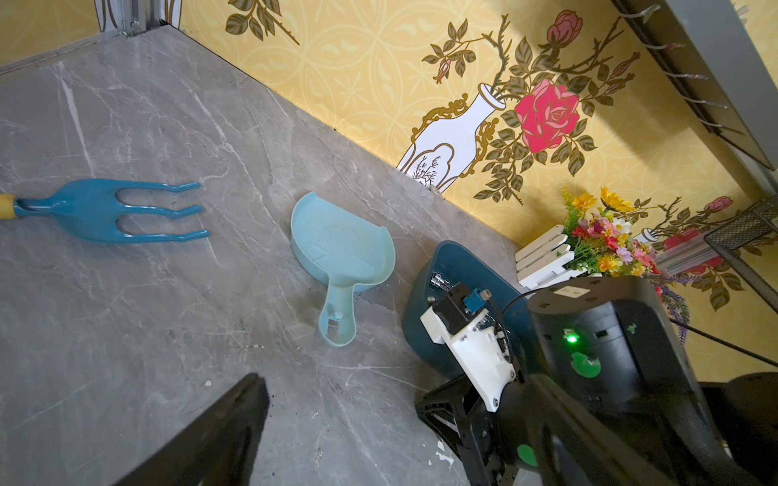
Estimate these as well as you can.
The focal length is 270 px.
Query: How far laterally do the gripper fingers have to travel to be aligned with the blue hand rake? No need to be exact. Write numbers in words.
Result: Left by two hundred forty-one millimetres
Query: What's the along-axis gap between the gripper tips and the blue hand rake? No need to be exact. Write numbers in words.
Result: One hundred sixty-seven millimetres
